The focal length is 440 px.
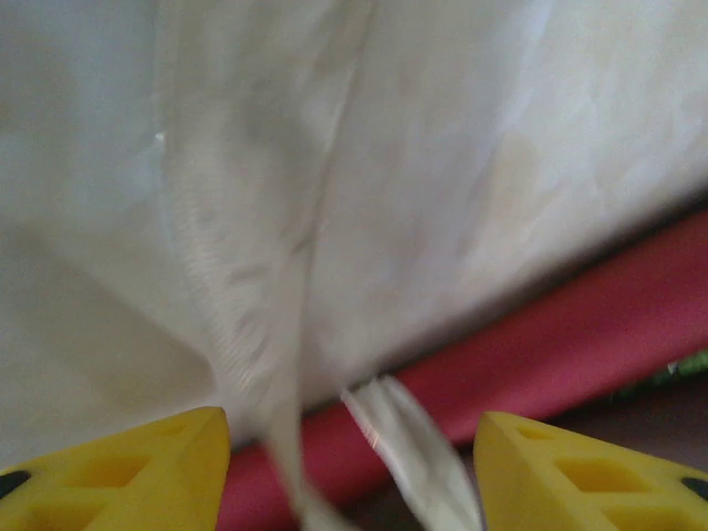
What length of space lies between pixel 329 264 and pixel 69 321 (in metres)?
0.047

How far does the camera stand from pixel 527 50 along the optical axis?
71mm

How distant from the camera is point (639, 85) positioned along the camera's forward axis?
91 millimetres

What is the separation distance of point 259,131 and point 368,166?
2.1 centimetres

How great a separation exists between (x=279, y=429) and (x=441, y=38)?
0.346 feet

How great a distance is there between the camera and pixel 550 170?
0.100m

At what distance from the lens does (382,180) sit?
3.08 inches

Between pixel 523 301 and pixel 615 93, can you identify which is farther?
pixel 523 301

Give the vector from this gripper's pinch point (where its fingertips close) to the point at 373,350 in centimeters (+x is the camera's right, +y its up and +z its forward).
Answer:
(0.7, 1.1, 3.2)

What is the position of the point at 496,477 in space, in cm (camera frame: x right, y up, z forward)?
(2.6, -3.7, 7.6)

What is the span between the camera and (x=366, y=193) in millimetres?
79

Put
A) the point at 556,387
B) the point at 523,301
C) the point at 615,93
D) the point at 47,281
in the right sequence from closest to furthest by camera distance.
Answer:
1. the point at 47,281
2. the point at 615,93
3. the point at 556,387
4. the point at 523,301

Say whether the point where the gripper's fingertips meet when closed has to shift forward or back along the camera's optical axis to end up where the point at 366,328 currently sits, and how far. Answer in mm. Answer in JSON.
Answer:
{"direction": "forward", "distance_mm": 21}

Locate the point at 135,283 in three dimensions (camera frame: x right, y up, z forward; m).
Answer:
(-0.034, -0.002, 0.071)

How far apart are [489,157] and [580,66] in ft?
0.073

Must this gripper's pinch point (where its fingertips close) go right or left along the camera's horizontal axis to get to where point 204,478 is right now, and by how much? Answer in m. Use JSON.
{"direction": "left", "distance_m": 0.026}

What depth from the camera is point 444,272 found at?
11.2 cm

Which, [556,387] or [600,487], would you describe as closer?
[600,487]

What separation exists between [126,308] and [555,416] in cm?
12.5

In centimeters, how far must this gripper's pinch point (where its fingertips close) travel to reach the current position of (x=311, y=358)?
2.5

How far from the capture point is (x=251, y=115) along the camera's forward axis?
58mm

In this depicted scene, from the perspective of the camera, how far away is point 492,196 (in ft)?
0.317

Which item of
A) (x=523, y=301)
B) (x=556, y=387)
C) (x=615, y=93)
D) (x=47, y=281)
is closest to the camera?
(x=47, y=281)

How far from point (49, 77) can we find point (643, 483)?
3.61 inches

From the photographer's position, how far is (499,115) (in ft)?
0.260

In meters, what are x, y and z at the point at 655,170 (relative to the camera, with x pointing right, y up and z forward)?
(0.088, 0.028, 0.123)
